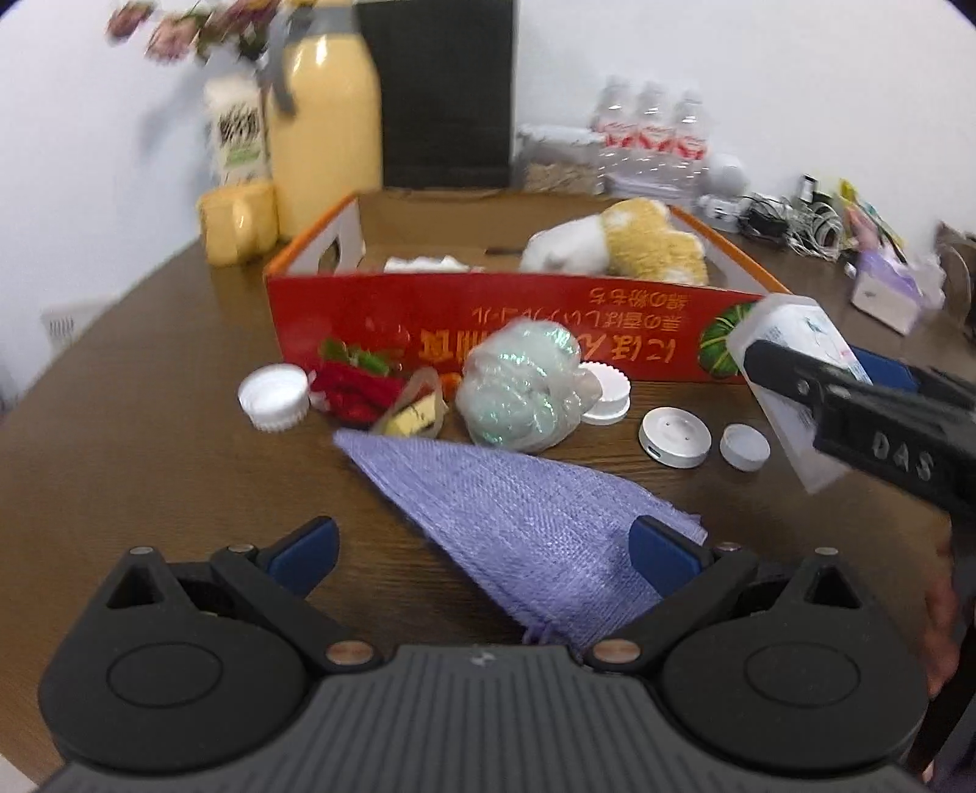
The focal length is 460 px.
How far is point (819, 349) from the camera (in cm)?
15.0
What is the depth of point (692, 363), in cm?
26.6
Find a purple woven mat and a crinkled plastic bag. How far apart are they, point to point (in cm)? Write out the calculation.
Purple woven mat: pixel (518, 518), depth ≈ 16.1 cm
Crinkled plastic bag: pixel (518, 390), depth ≈ 19.0 cm
Offset across the image ≈ 4.7 cm
Depth offset = 19.0 - 16.1 = 2.9 cm
Straight-line distance = sqrt(offset across the image^2 + depth offset^2) = sqrt(4.7^2 + 2.9^2) = 5.5 cm
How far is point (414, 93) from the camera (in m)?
0.496
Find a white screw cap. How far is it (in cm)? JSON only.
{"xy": [274, 396], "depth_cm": 22.7}
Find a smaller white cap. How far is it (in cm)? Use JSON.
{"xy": [744, 448], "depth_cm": 21.8}
